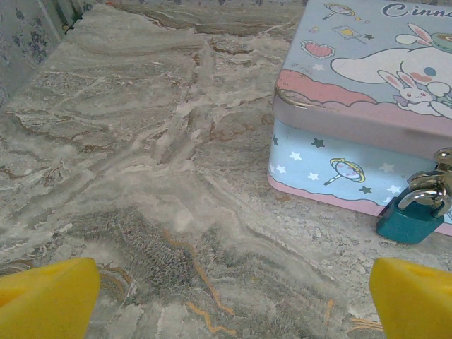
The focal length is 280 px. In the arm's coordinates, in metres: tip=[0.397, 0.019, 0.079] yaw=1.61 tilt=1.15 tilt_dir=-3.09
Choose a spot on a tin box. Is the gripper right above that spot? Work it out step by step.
Tin box: pixel (332, 166)
Going straight down, the gripper lands at: (235, 317)
Gap right in the image ≈ 0.053 m
Gap up in the image ≈ 0.065 m
Image right, in the arm's axes = (cos(yaw), sin(yaw)) = (cos(1.61), sin(1.61)) = (-0.039, 0.999)
Image up, in the arm's axes = (-sin(yaw), cos(yaw)) = (-0.999, -0.039)
Move = gap right × image right + gap up × image up = 0.053 × (-0.039, 0.999) + 0.065 × (-0.999, -0.039) = (-0.067, 0.050) m
Target = tip + move = (0.397, 0.019) + (-0.067, 0.050) = (0.330, 0.069) m
Distance to move = √((-0.067)² + 0.050²) = 0.084 m
Lined up (within 0.02 m)? 0.084 ≥ 0.02, so no
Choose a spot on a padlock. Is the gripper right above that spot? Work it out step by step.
Padlock: pixel (413, 215)
Going straight down, the gripper lands at: (235, 317)
Gap right in the image ≈ 0.094 m
Gap up in the image ≈ 0.042 m
Image right, in the arm's axes = (cos(yaw), sin(yaw)) = (cos(1.61), sin(1.61)) = (-0.039, 0.999)
Image up, in the arm's axes = (-sin(yaw), cos(yaw)) = (-0.999, -0.039)
Move = gap right × image right + gap up × image up = 0.094 × (-0.039, 0.999) + 0.042 × (-0.999, -0.039) = (-0.046, 0.092) m
Target = tip + move = (0.397, 0.019) + (-0.046, 0.092) = (0.351, 0.111) m
Distance to move = √((-0.046)² + 0.092²) = 0.103 m
Lined up (within 0.02 m)? 0.103 ≥ 0.02, so no
